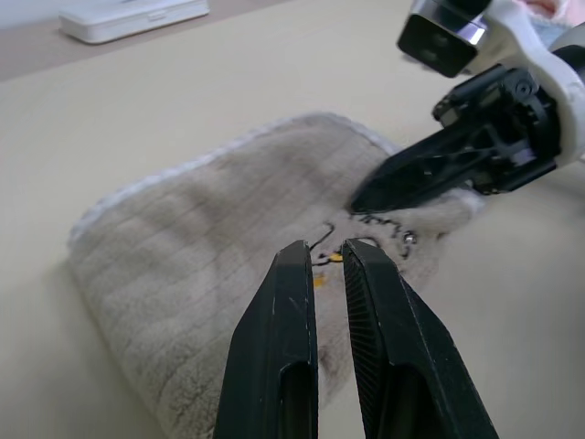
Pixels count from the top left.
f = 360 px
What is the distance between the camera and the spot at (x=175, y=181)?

0.179 metres

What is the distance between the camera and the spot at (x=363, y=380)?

0.070 metres

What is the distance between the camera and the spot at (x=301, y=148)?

0.192 metres

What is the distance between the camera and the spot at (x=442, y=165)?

0.167 metres

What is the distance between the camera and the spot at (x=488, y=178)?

0.184 metres

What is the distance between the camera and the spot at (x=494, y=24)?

0.172 metres

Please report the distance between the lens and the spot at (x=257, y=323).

0.067 metres

